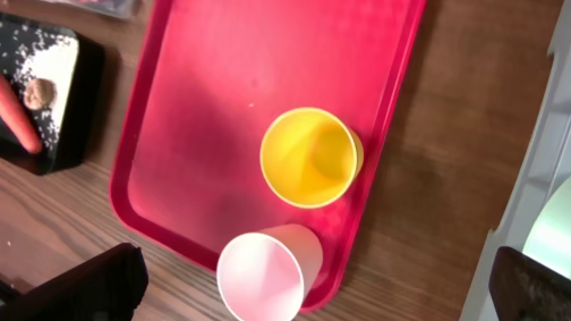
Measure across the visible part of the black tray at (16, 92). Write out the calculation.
Physical span ≈ 19.1 cm
Edge pixels: (1, 157), (34, 21)
Span in the image = sqrt((34 - 1)^2 + (157 - 21)^2) = 140 px
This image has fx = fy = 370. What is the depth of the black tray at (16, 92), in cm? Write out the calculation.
Depth = focal length * physical span / span in the image = 370 * 19.1 / 140 = 50.5 cm
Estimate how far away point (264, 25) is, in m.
0.39
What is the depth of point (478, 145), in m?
0.32
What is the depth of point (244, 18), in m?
0.40
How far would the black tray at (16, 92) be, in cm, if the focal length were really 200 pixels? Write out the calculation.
Depth = focal length * physical span / span in the image = 200 * 19.1 / 140 = 27.3 cm
